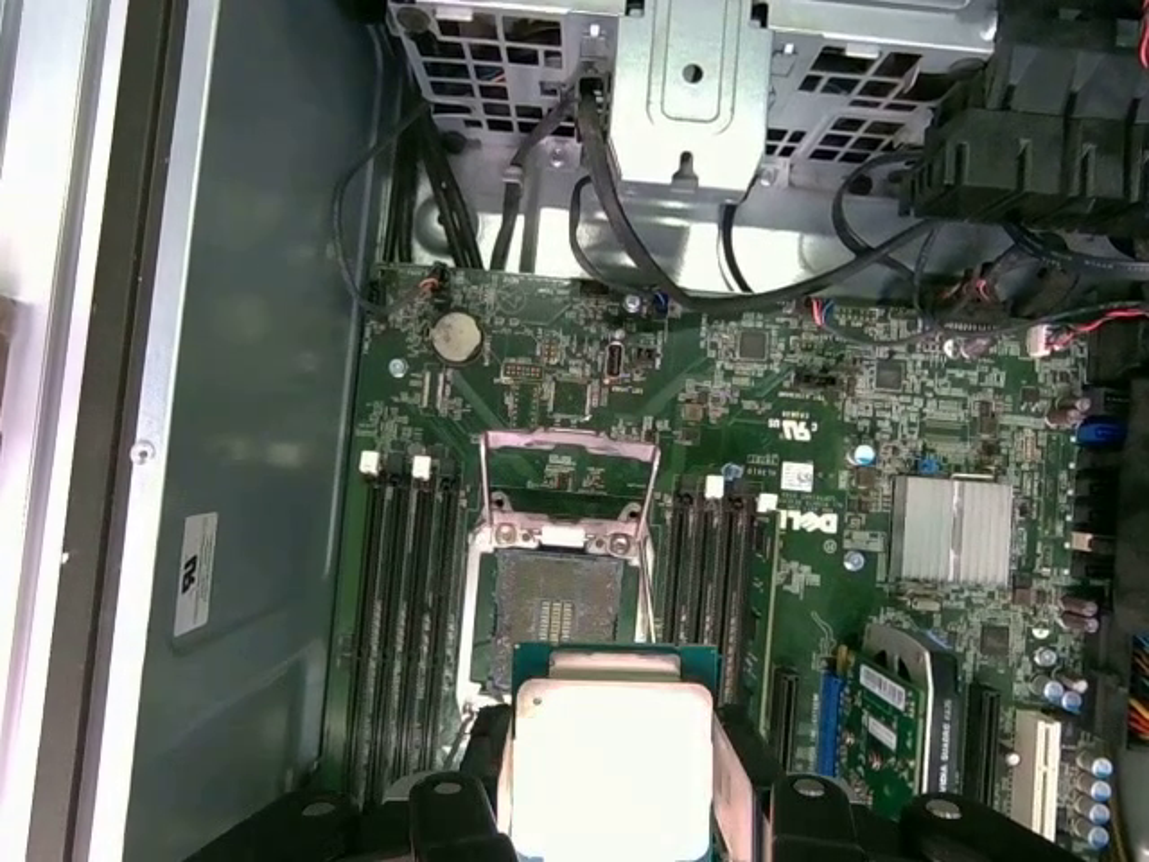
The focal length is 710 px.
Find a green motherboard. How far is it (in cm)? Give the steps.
Pixel: (787, 430)
Edges: (343, 529), (1060, 592)
Size in pixels = √((1060 - 343)² + (592 - 529)²) = 720 px
Physical size ≈ 29.8 cm
Depth = focal length × physical size / size in pixels = 710 × 29.8 / 720 = 29.4 cm
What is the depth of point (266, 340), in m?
0.208
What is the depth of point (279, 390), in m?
0.221
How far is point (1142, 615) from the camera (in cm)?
25.8
